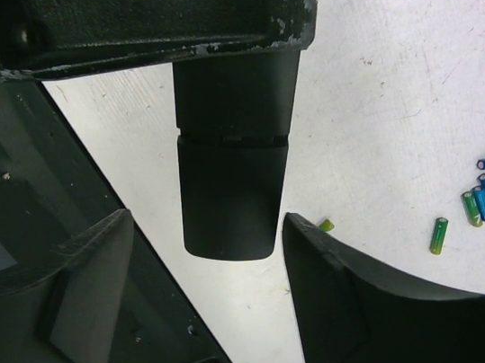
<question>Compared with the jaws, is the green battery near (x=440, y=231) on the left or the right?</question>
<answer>Right</answer>
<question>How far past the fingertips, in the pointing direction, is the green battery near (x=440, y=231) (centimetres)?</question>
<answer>11.5 cm</answer>
